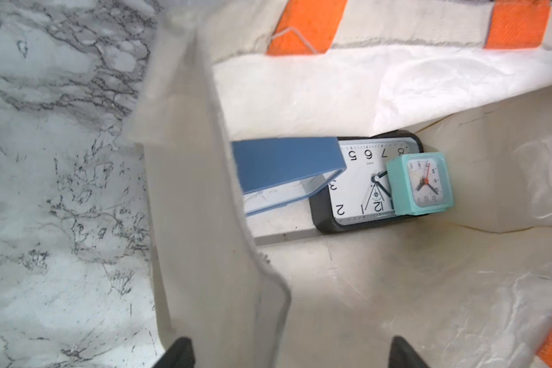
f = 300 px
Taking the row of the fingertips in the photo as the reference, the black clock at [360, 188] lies above it.
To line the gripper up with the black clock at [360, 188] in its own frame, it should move 8 cm right and 7 cm down.
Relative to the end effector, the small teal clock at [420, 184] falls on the right.
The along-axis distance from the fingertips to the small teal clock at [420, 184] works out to 22 cm.
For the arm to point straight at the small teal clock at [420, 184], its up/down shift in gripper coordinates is 6 cm down.
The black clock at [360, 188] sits 26 cm from the gripper's fingertips.
